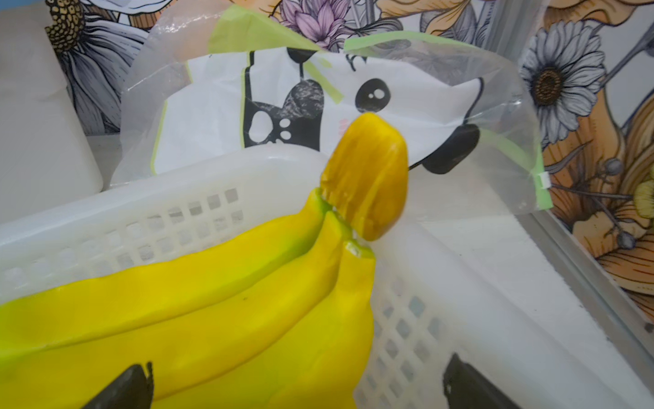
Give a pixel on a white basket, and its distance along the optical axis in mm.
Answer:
[106, 219], 153 mm

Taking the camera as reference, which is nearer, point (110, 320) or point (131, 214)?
point (110, 320)

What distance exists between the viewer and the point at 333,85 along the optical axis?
0.256 metres

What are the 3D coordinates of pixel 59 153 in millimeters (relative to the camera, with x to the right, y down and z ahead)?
(-239, -42, 250)

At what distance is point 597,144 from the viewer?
0.316m

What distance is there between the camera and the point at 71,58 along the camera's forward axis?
1.212ft

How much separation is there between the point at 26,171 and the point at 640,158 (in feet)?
1.675

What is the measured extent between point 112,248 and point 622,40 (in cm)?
42.5

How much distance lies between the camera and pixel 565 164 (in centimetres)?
34.9

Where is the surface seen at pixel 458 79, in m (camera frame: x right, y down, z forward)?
(0.103, -0.093, 0.254)

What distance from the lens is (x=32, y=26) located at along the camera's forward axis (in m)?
0.207

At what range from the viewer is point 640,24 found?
0.276 meters

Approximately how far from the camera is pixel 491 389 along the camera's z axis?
0.272 feet

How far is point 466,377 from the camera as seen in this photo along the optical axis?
0.088m

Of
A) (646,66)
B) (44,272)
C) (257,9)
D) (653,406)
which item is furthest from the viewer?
(257,9)

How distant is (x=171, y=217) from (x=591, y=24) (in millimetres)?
407

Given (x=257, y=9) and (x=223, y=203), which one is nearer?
(x=223, y=203)

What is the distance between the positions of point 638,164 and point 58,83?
49.5 cm
